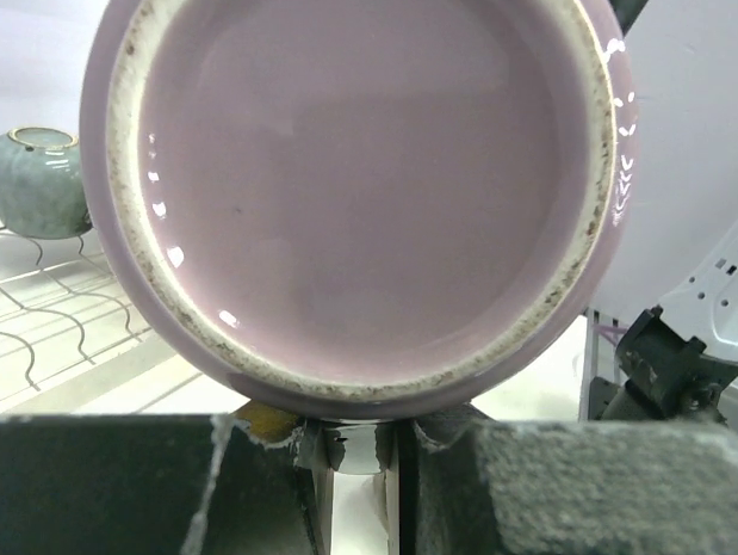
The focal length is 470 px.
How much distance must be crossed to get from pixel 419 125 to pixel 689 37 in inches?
26.95

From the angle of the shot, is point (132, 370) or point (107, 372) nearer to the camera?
point (107, 372)

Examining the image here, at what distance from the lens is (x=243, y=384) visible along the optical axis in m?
0.076

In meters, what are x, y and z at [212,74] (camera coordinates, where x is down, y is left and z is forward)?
(-0.032, 0.025, 0.074)

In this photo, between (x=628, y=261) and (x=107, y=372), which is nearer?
(x=107, y=372)

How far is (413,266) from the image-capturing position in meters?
0.076

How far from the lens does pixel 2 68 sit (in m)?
0.522

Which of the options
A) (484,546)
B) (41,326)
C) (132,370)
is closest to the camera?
(484,546)

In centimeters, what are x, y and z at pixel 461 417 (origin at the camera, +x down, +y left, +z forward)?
(2.4, -1.6, 7.9)

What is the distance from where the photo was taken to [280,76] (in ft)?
0.240

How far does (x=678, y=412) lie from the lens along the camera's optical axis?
0.403 m

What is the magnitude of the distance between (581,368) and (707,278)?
233 mm

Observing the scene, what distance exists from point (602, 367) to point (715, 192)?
0.921 feet

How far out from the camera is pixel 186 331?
0.075 metres

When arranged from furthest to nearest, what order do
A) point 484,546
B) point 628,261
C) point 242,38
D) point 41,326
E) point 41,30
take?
point 628,261, point 41,30, point 41,326, point 242,38, point 484,546

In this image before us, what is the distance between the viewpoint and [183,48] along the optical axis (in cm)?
7.1

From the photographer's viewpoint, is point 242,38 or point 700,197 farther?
point 700,197

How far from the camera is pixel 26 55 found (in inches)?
21.14

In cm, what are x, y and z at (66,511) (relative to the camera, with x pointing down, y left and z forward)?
(1.5, 2.0, 3.0)

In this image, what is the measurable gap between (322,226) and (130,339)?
0.411 m

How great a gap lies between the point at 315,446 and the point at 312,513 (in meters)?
0.011

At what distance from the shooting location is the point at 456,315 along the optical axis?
77mm

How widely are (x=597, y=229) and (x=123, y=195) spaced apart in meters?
0.074
